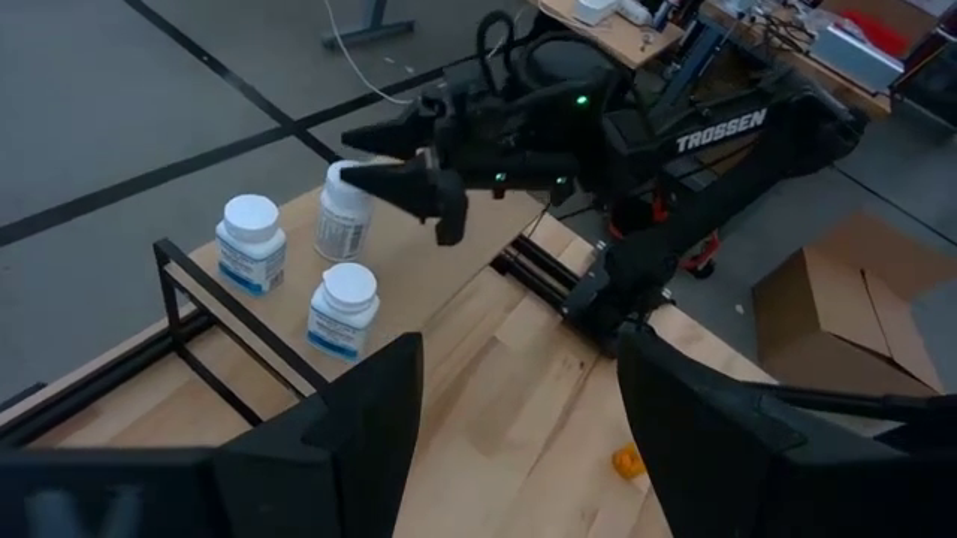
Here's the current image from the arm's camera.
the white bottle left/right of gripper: left
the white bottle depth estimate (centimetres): 44.0
